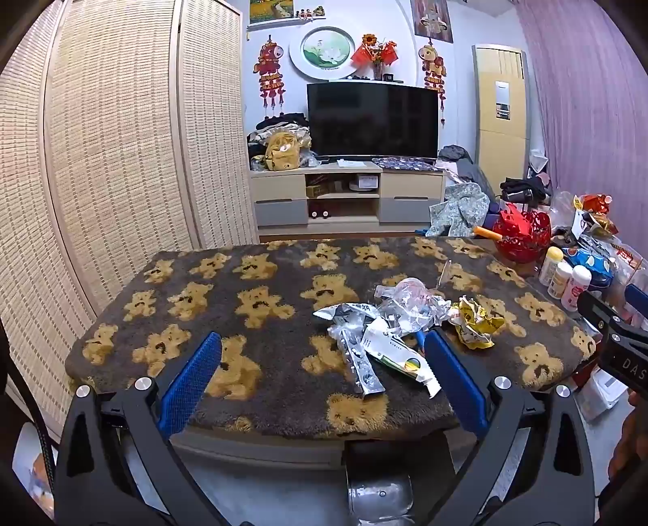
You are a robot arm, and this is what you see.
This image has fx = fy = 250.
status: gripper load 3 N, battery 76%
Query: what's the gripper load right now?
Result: the gripper load is 3 N.
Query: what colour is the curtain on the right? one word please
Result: purple
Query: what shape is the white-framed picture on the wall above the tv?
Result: round, like an oval
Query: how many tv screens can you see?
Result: just one
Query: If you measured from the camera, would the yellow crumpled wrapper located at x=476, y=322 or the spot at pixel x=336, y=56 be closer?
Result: the yellow crumpled wrapper located at x=476, y=322
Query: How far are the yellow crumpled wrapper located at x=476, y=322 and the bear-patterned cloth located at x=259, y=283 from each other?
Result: about 43.9 centimetres
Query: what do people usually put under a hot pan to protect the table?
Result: a trivet or heat mat
